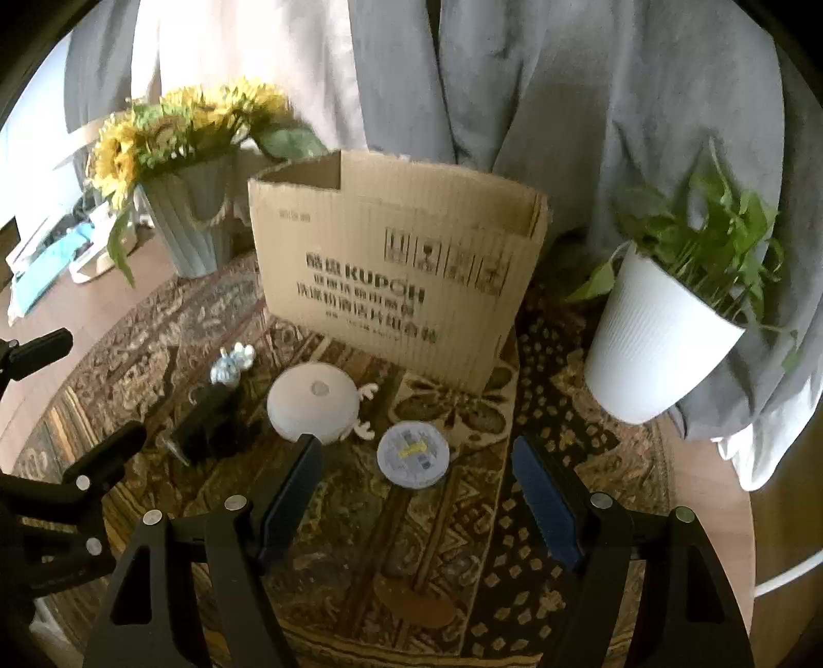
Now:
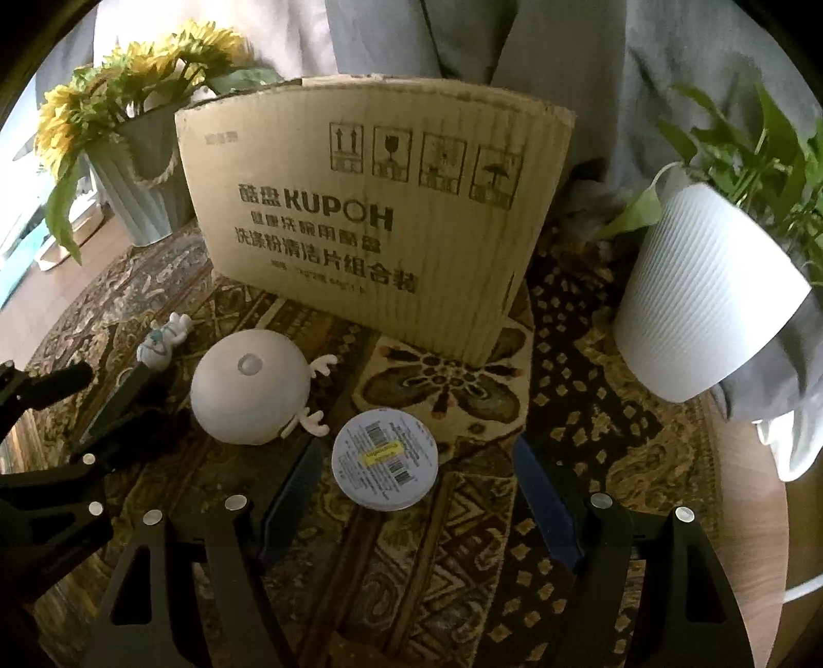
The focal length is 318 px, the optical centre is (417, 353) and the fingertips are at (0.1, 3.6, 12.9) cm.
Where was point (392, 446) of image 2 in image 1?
[419, 445]
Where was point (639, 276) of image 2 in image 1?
[603, 328]
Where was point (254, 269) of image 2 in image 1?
[309, 315]
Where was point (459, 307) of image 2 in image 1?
[464, 354]
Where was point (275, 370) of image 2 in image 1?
[338, 393]
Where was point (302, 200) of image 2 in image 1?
[359, 274]
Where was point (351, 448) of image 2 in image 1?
[391, 446]
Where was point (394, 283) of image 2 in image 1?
[421, 336]
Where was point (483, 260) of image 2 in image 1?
[481, 327]
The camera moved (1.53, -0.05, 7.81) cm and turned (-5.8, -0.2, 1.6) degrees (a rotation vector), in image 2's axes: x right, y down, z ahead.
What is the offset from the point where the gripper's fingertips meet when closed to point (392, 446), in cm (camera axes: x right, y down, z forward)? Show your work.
Match in image 1: (419, 445)
Lens distortion: small
Corrected for the turn = (419, 445) rotated by (5.8, 0.2, -1.6) degrees = (422, 411)
Shift in y = 411 − 446 = -35 px
Pixels from centre = 411 − 353 = 58 px
Depth = (focal length × move down − pixels from centre × move ahead) ÷ shift = (318 × (-0.05) − 58 × 7.81) ÷ (-35) = (-15.9 − 452.98) ÷ (-35) = -468.88 ÷ (-35) = 13.4 cm
Right of the camera ≈ -1.1 cm
Down from the camera ≈ 4.1 cm
Offset = (right, down, depth) − fingertips = (-1.1, 4.1, 13.4) − (0.1, 3.6, 12.9) = (-1.2, 0.5, 0.5) cm
Is that point where the fingertips would close? yes
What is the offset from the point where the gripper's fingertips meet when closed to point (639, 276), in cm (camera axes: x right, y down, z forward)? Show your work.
Match in image 1: (603, 328)
Lens distortion: too large to triangulate
Depth ≈ 18.9 cm
Right of the camera ≈ 16.5 cm
Down from the camera ≈ -5.7 cm
Offset = (right, down, depth) − fingertips = (16.5, -5.7, 18.9) − (0.1, 3.6, 12.9) = (16.4, -9.3, 6.0) cm
Is that point where the fingertips would close? no
